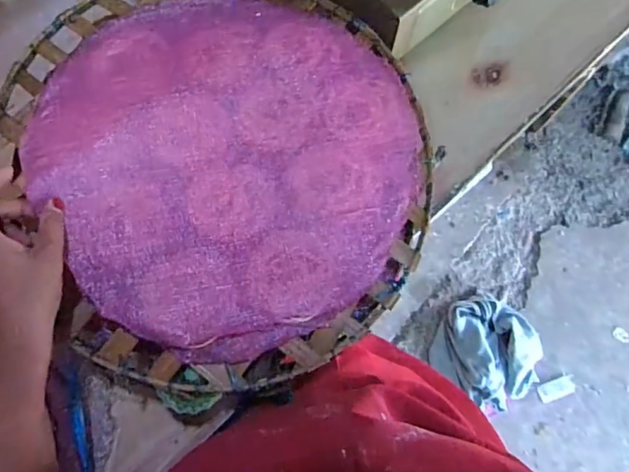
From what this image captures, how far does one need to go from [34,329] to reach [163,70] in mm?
260

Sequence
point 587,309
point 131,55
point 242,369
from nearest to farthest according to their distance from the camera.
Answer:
point 242,369 < point 131,55 < point 587,309

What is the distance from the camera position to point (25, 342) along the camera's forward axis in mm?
358

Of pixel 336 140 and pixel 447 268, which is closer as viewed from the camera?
pixel 336 140

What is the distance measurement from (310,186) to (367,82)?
0.128 meters

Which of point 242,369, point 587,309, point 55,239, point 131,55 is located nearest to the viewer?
point 55,239

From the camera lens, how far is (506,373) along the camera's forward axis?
141.5 cm

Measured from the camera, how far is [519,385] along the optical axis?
56.12 inches

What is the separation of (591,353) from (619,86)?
0.885 meters

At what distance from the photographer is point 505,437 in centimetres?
140.3

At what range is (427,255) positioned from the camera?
152.8cm

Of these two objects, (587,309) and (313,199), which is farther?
(587,309)

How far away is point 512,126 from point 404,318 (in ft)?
3.161

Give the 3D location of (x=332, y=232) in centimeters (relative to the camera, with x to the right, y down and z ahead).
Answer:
(1.5, -0.4, 45.7)

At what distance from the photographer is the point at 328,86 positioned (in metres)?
0.490

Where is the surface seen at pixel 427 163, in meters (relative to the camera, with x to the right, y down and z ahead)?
(0.110, -0.072, 0.491)

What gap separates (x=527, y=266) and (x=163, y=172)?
4.433 feet

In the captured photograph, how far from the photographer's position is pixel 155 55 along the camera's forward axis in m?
0.477

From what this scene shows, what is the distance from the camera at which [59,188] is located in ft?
1.352

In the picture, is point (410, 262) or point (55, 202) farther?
point (410, 262)

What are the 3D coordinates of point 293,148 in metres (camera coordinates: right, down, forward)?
(-0.020, -0.084, 0.469)

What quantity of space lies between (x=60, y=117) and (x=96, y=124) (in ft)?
0.103

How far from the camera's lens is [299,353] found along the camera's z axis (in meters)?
0.436
